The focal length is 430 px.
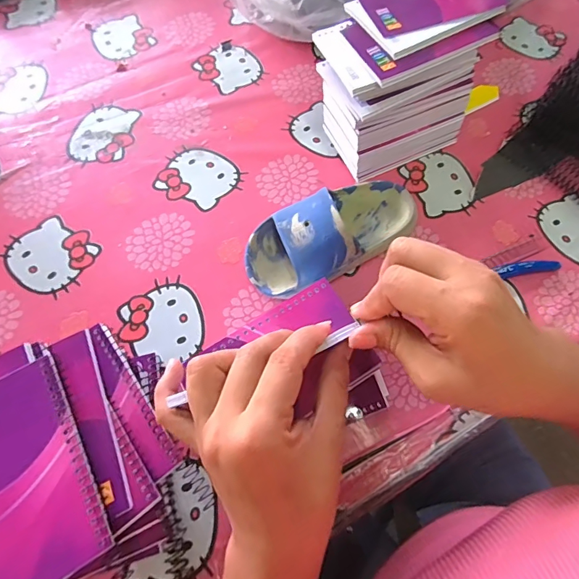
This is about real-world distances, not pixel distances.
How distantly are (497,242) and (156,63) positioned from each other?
1.524 feet

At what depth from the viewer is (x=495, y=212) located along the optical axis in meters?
0.425

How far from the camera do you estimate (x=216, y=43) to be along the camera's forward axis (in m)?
0.535

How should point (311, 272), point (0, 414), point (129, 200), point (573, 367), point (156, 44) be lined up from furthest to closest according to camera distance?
point (156, 44) > point (129, 200) > point (311, 272) > point (0, 414) > point (573, 367)

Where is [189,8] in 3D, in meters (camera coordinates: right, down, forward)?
(-0.139, -0.391, 0.561)

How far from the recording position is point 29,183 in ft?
1.569

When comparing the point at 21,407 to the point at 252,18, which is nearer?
the point at 21,407

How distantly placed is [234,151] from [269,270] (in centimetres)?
15.8

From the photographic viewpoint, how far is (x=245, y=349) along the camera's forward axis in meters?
0.238

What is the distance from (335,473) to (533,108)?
0.461m

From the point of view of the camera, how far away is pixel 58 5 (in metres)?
0.577

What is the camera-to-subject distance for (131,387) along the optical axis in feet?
1.163

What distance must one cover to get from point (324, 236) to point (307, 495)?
0.216m

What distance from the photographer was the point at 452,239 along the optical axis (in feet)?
1.373

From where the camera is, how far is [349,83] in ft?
1.146

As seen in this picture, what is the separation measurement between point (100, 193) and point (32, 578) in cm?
33.1

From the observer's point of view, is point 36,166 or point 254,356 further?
point 36,166

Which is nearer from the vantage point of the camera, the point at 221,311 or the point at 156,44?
the point at 221,311

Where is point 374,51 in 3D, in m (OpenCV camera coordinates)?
(0.076, -0.212, 0.349)

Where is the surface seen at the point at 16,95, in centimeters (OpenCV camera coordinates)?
(-32.8, -23.7, 52.1)

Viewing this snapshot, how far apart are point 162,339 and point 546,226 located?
15.70 inches

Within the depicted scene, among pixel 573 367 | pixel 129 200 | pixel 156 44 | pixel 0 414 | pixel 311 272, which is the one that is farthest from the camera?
pixel 156 44

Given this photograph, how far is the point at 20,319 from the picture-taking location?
0.430 meters
